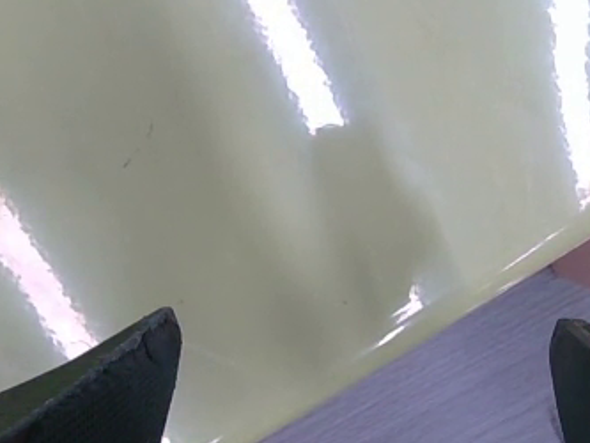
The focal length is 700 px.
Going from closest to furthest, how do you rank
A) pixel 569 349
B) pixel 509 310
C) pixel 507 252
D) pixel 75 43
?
1. pixel 569 349
2. pixel 75 43
3. pixel 507 252
4. pixel 509 310

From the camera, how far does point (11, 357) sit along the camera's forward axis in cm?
19.0

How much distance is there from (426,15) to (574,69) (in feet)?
0.155

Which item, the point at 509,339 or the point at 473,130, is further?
the point at 509,339

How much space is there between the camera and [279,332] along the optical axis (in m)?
0.196

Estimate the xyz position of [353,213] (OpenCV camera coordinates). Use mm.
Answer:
(16, -2, 192)

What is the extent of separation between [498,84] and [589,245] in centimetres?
15.3

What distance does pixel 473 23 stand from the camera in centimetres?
18.8

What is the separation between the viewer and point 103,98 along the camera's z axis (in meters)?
0.181

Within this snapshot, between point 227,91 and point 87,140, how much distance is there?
0.037m

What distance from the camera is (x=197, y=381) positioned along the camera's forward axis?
0.195 m

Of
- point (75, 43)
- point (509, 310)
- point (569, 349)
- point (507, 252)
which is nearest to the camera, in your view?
point (569, 349)

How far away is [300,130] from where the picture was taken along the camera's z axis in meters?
0.187

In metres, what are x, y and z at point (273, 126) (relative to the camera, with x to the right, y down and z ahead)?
(-0.005, -0.025, 0.186)

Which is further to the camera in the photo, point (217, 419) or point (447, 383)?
point (447, 383)

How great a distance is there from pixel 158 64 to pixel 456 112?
0.080 meters

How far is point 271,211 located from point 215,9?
0.053 meters

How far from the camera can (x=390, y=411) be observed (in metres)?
0.388

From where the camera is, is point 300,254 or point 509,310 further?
point 509,310

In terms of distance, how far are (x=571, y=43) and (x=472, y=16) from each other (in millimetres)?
31

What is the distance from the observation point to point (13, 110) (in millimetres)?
180

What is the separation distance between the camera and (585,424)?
12.1 cm

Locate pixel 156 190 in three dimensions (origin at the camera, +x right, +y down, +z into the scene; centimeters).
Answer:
(-3.5, -0.8, 18.6)
